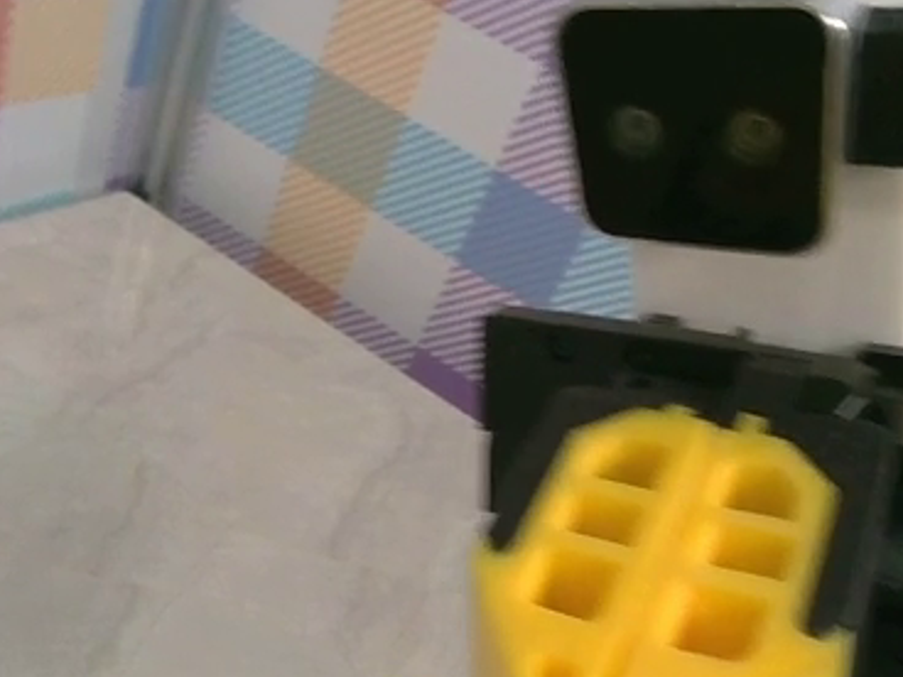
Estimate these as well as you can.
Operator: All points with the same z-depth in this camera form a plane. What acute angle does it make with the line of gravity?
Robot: Around 29 deg.
